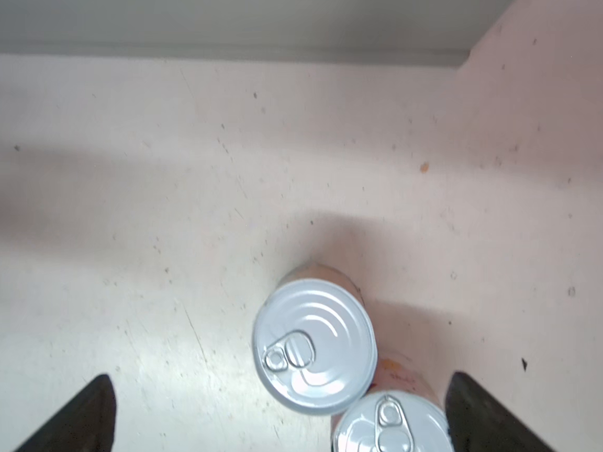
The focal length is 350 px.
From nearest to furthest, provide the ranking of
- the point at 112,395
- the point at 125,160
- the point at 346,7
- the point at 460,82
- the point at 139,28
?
the point at 112,395
the point at 346,7
the point at 139,28
the point at 460,82
the point at 125,160

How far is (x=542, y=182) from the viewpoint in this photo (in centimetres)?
26.5

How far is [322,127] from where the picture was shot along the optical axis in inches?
10.80

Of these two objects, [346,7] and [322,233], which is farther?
[322,233]

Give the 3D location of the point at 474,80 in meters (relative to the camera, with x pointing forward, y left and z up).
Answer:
(0.265, -0.128, 0.102)

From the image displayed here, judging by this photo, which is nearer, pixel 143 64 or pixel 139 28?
pixel 139 28

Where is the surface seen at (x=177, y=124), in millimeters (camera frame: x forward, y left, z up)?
(282, 105, 81)

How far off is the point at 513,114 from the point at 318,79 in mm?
145

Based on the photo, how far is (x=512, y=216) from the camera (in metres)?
0.27

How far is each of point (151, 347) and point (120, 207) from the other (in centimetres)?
11.2

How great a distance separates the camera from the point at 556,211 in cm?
26.5

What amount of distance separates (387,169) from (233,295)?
0.15 m

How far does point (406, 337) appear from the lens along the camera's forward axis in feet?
0.90

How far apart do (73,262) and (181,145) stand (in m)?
0.13

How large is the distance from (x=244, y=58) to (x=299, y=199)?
0.380 ft

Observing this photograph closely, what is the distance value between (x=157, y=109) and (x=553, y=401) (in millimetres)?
360

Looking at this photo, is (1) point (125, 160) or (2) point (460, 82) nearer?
(2) point (460, 82)

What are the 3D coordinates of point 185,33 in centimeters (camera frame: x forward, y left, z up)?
(23.9, 8.5, 13.1)

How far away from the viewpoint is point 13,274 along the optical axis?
29.7 cm

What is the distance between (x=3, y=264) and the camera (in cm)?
29.7

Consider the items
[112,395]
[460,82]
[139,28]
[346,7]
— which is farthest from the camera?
[460,82]

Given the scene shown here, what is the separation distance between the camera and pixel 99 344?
0.29 m

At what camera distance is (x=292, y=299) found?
219mm
